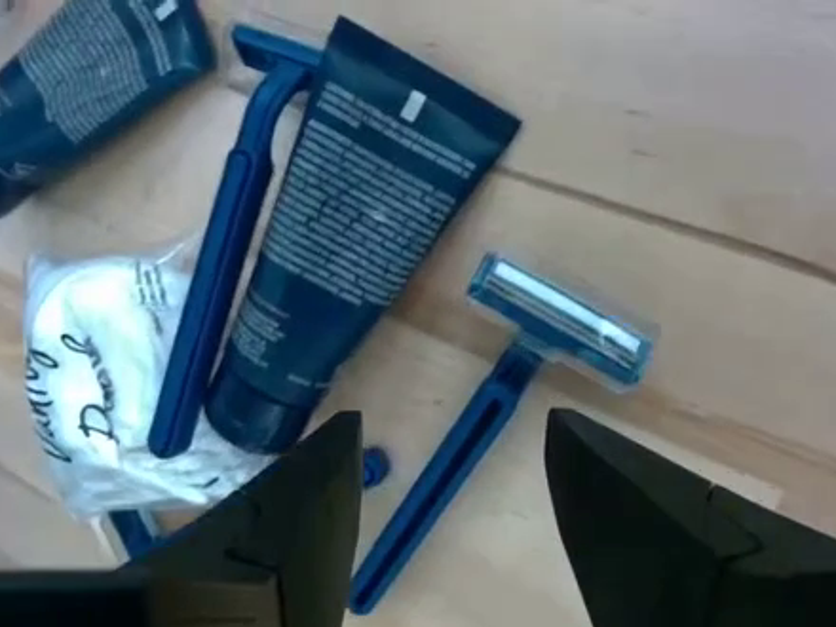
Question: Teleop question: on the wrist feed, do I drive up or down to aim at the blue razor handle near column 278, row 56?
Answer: up

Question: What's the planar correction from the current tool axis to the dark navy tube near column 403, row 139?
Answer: 1.1 centimeters to the left, then 4.9 centimeters up

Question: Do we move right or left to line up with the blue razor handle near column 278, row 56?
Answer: left

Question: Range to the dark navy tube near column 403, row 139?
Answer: 13.6 centimeters

